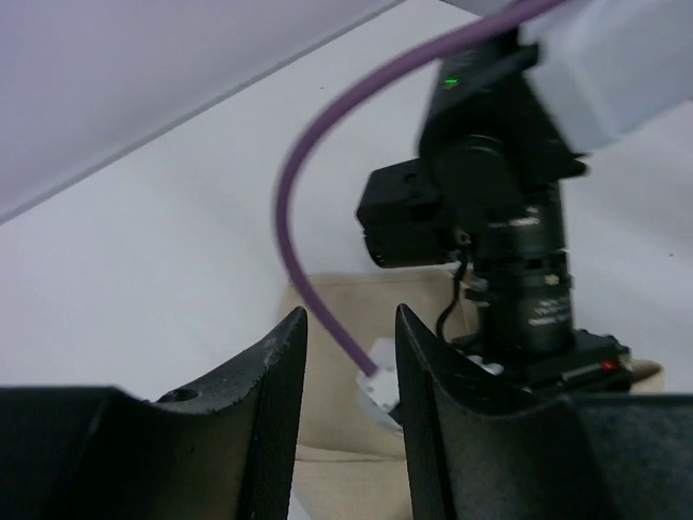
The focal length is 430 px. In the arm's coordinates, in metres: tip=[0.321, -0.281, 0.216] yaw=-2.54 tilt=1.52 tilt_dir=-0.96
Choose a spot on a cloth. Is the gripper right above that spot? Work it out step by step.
Cloth: pixel (350, 473)
Spot straight below the gripper: (368, 451)
Error right in the image: about -0.014 m
Error up in the image: about -0.015 m
Image right, in the arm's axes = (cos(yaw), sin(yaw)) = (cos(-2.54), sin(-2.54)) = (-0.824, -0.566)
Image up, in the arm's axes = (-sin(yaw), cos(yaw)) = (0.566, -0.824)
Move = error right * image right + error up * image up = -0.014 * (-0.824, -0.566) + (-0.015) * (0.566, -0.824) = (0.003, 0.020) m
Goal = tip + move = (0.321, -0.281) + (0.003, 0.020) = (0.324, -0.261) m
Length of the move = sqrt(0.003^2 + 0.020^2) = 0.02022 m
Lined up (within 0.02 m)? 0.02022 >= 0.02, so no
